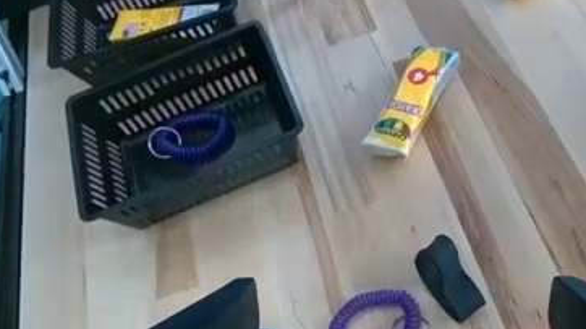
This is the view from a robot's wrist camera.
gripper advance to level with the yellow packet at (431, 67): 29.9 centimeters
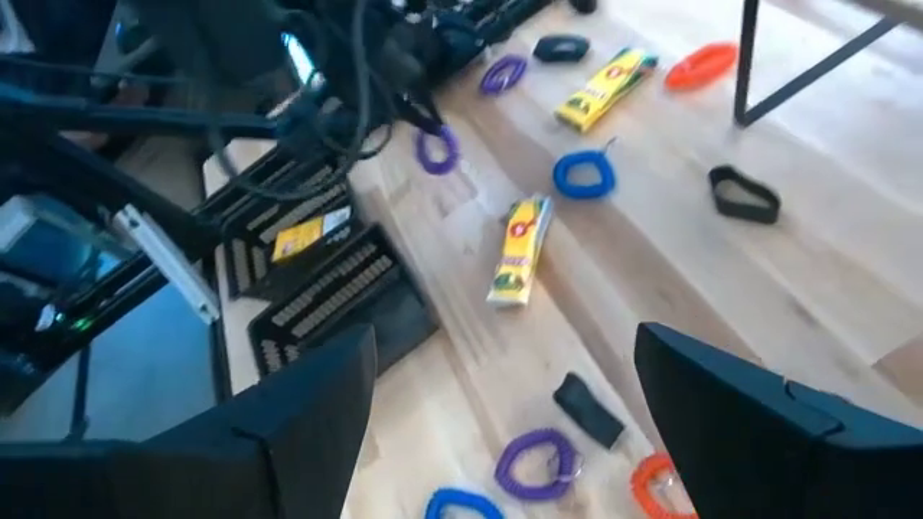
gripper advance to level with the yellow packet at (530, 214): 28.5 centimeters
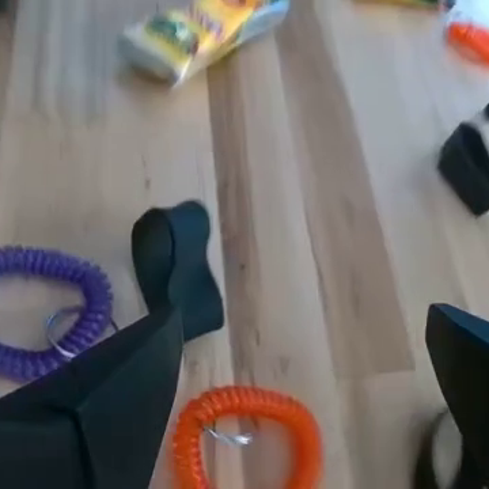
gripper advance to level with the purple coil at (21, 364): 2.2 centimeters
